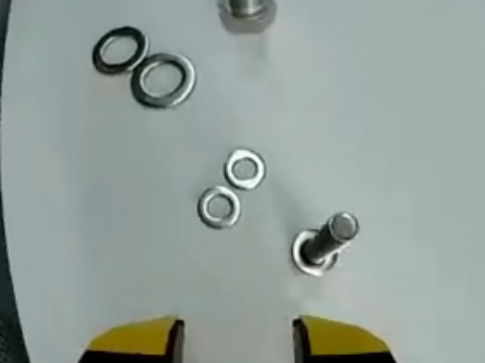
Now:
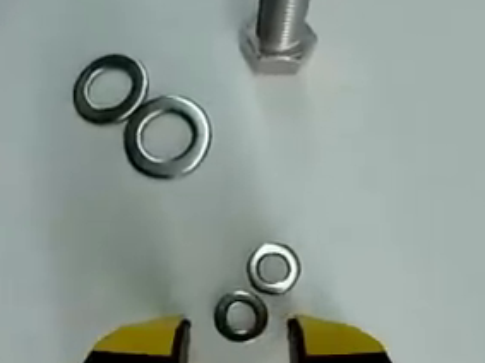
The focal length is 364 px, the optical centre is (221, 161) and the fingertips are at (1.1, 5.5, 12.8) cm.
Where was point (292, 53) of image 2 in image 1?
[255, 16]
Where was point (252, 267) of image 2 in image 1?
[228, 170]
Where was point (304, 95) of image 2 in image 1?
[268, 49]
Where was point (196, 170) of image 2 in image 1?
[184, 102]
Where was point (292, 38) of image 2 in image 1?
[254, 4]
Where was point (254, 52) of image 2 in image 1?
[229, 17]
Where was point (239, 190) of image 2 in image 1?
[218, 115]
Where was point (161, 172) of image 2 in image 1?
[158, 103]
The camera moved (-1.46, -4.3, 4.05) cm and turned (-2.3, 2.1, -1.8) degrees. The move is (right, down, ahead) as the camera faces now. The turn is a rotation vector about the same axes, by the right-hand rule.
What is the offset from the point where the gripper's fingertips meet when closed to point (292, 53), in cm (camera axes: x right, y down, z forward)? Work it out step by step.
In image 1: (255, 16)
Lens distortion: too large to triangulate
Depth by eye ≈ 14.9 cm
Right of the camera ≈ 3.0 cm
Down from the camera ≈ -4.6 cm
Offset = (right, down, depth) − fingertips = (3.0, -4.6, 14.9) − (1.1, 5.5, 12.8) = (1.9, -10.1, 2.1) cm
Between the fingers? no
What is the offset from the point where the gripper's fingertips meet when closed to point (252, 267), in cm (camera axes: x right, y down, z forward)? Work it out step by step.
In image 1: (228, 170)
Lens distortion: small
Without the rotation = (228, 170) rotated by (2.3, -2.1, 1.8) degrees = (215, 155)
Disparity in y = 155 − 267 = -112 px
Pixels from centre = 155 − 161 = -6 px
Depth = (focal length × move down − pixels from centre × move ahead) / disparity = (364 × (-4.3) − (-6) × 4.05) / (-112) = (-1565.2 − (-24.3)) / (-112) = -1540.9 / (-112) = 13.8 cm
Right of the camera ≈ 1.2 cm
Down from the camera ≈ 4.2 cm
Offset = (right, down, depth) − fingertips = (1.2, 4.2, 13.8) − (1.1, 5.5, 12.8) = (0.1, -1.3, 1.0) cm
Between the fingers? maybe
